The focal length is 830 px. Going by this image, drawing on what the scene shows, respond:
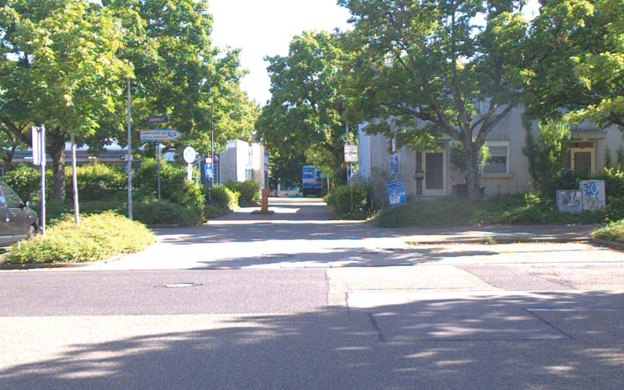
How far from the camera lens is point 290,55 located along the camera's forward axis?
203ft

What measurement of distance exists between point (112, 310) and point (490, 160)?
33231 millimetres

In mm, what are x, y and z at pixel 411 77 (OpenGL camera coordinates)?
(3458, 3899, -28649)

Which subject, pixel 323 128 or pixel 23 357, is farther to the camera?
pixel 323 128

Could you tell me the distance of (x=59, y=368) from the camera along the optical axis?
7049mm

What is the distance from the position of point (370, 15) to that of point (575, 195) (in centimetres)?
876

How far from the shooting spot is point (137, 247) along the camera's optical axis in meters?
19.7

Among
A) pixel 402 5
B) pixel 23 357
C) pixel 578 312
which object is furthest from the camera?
pixel 402 5

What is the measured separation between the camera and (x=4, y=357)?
7.67 m

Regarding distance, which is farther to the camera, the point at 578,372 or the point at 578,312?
the point at 578,312

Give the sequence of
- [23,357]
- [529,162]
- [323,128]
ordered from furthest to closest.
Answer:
[323,128] → [529,162] → [23,357]

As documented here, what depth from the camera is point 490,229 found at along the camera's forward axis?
24096 millimetres

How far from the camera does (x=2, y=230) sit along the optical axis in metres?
19.3

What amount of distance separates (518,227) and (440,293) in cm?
1411

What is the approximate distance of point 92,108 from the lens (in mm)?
18842

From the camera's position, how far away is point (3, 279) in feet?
48.4

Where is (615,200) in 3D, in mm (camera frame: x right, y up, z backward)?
(10041, -177, -26991)

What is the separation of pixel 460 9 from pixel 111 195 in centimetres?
1365

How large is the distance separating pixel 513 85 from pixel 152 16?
40.2ft

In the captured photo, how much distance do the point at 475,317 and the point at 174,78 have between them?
1893 centimetres

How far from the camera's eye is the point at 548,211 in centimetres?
2675

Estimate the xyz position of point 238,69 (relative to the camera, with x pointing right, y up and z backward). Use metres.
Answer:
(-3.99, 6.50, -45.35)

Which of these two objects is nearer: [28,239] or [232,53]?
[28,239]
